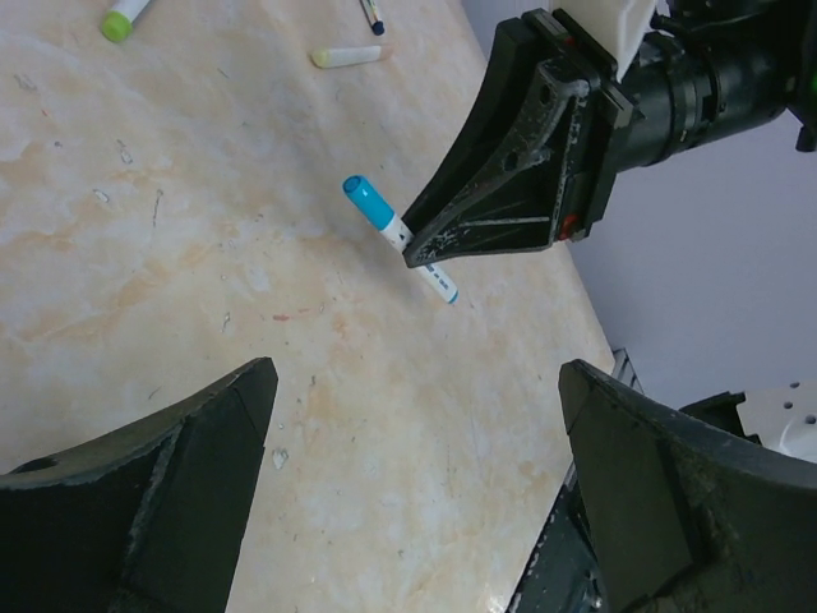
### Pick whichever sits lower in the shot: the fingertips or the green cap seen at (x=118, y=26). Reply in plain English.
In the shot, the fingertips appear lower than the green cap seen at (x=118, y=26).

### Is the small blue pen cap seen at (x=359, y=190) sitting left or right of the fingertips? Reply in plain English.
Left, judging by the image.

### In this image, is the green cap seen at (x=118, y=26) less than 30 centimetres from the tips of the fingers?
yes

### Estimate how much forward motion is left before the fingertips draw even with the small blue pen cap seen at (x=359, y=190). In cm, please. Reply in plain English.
10.9 centimetres ahead.

